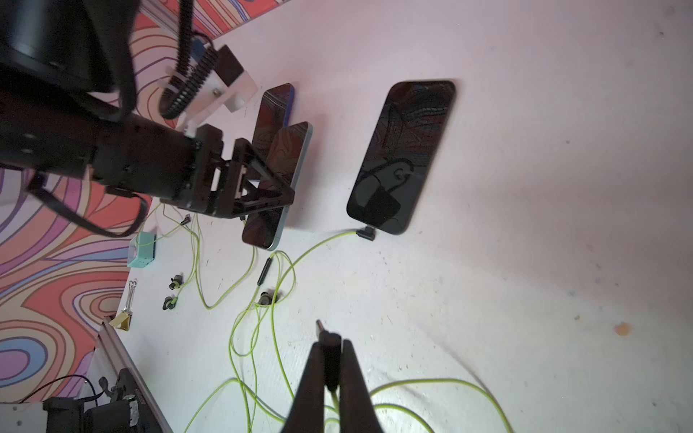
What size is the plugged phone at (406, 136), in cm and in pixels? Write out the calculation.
Physical span ≈ 15.4 cm
Endpoints: (373, 227), (427, 80)
Apparent span = √((427 - 373)² + (227 - 80)²) = 157 px
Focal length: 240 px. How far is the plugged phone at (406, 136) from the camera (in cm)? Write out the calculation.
Depth = focal length · physical span / apparent span = 240 · 15.4 / 157 = 23.5 cm
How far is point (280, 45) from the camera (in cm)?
44.1
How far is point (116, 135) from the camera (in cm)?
17.7
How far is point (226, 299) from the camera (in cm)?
36.5
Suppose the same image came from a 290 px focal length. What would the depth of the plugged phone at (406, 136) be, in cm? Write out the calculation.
Depth = focal length · physical span / apparent span = 290 · 15.4 / 157 = 28.4 cm
